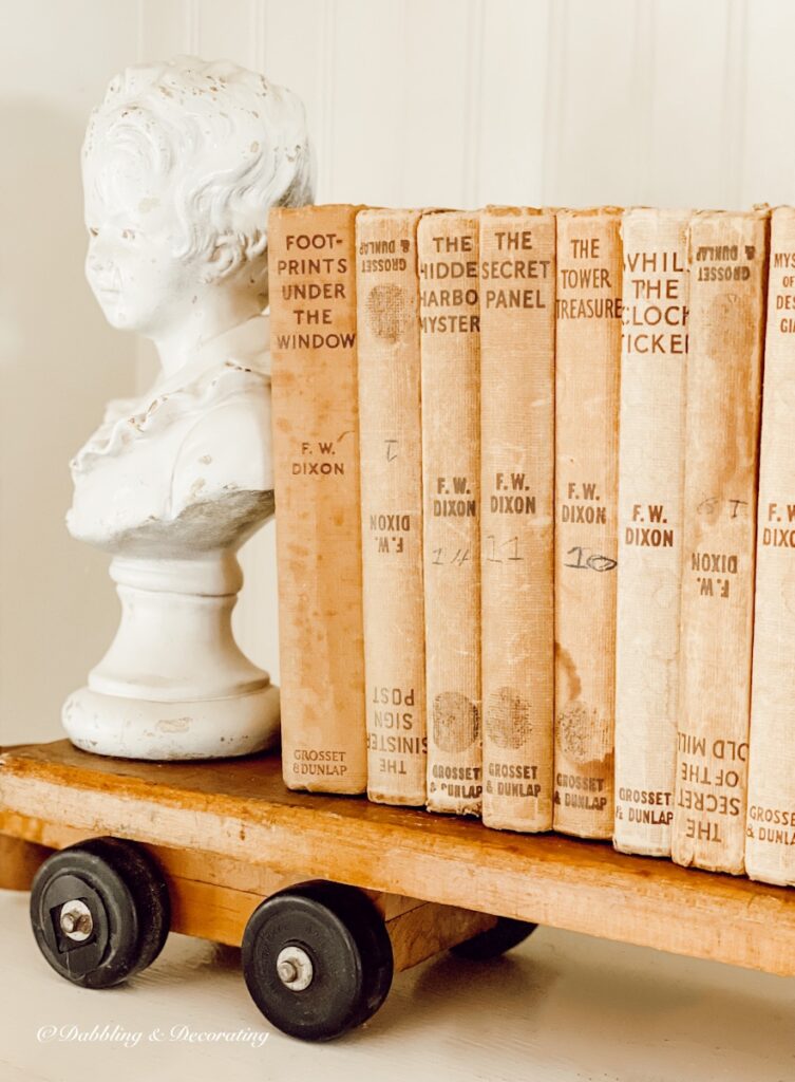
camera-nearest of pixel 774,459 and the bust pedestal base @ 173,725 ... Pixel 774,459.
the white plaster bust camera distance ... 0.710 meters.
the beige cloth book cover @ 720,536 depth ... 0.633 meters.
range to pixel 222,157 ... 0.709 meters.
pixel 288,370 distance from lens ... 0.690 meters.
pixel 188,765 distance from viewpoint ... 0.728 meters.
